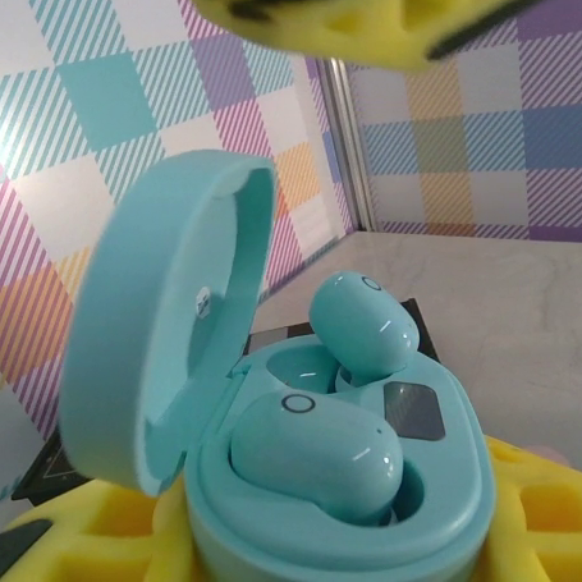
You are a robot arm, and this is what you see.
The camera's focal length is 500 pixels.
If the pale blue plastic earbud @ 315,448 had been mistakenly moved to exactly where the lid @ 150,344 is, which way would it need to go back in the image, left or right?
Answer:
right
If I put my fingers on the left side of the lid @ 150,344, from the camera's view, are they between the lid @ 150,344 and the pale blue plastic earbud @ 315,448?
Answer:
no
